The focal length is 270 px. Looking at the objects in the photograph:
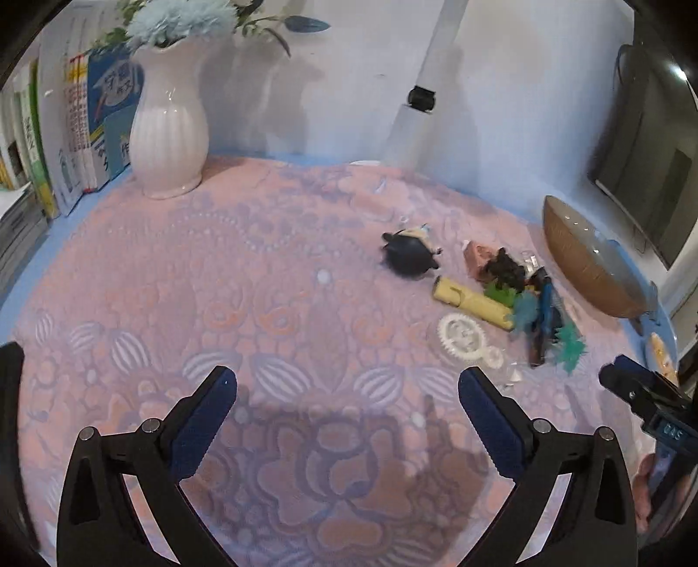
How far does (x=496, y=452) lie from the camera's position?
2.63 inches

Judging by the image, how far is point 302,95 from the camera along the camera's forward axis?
0.311 metres

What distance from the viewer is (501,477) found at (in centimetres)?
11.7

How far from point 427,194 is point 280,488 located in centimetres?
32.5

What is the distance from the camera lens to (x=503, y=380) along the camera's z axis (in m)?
0.168

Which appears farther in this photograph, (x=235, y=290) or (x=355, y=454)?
(x=235, y=290)

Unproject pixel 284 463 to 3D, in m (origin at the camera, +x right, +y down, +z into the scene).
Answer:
(-0.030, 0.085, 0.110)

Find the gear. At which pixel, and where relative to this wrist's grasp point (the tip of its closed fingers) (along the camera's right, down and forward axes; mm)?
[460,336], offset (82, -3, 45)

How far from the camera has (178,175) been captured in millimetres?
216

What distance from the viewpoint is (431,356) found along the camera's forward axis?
0.172m

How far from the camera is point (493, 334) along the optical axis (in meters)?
0.198

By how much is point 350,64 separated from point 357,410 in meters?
0.410

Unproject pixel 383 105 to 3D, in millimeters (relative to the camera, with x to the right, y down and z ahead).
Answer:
(56, -277, 329)

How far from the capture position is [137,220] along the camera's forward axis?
0.636ft

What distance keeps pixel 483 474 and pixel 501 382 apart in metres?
0.071

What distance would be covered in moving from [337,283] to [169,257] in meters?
0.134

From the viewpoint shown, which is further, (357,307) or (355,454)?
(357,307)
